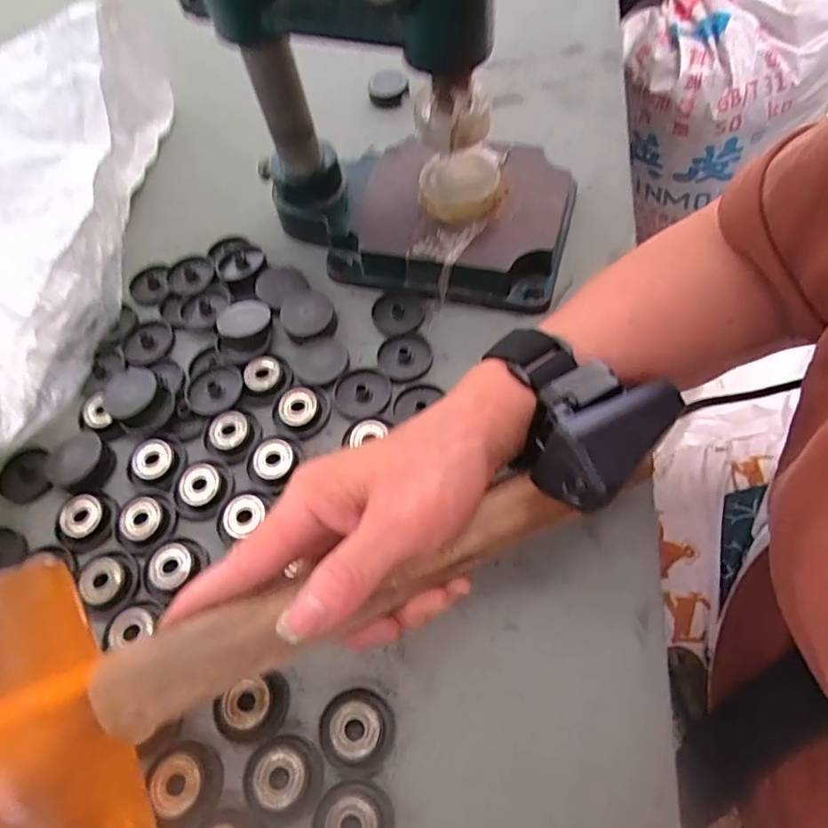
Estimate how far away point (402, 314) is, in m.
0.36
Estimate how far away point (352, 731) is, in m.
0.24
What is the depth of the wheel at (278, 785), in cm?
24.1
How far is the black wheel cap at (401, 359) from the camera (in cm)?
34.2
